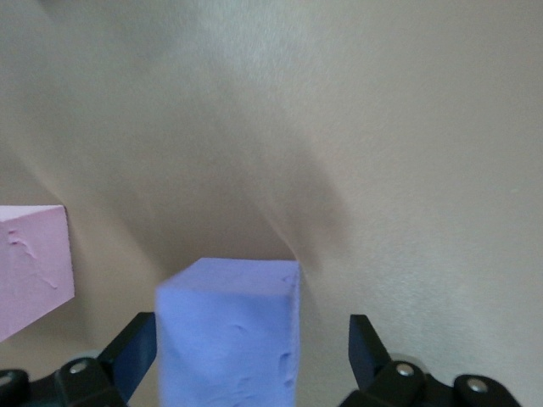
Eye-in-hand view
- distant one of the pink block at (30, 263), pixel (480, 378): the pink block at (30, 263)
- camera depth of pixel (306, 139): 19 centimeters
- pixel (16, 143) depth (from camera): 20 centimeters
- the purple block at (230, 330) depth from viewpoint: 14 centimeters
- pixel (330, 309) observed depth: 20 centimeters
